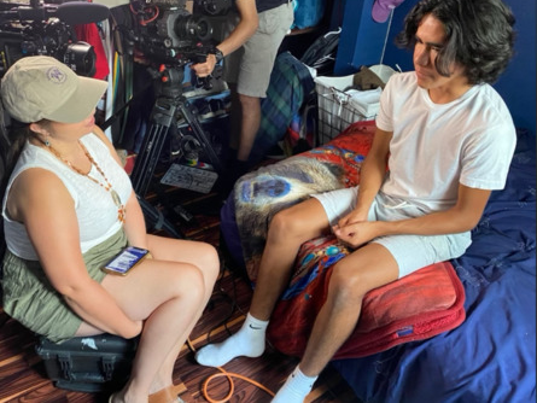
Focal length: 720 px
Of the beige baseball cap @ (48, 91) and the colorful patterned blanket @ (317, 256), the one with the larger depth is the colorful patterned blanket.
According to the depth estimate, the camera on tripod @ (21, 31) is 7.6ft from the camera.
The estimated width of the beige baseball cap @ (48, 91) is 0.5ft.
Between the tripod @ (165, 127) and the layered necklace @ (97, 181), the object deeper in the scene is the tripod.
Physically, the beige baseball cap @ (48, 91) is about 0.9ft in length.
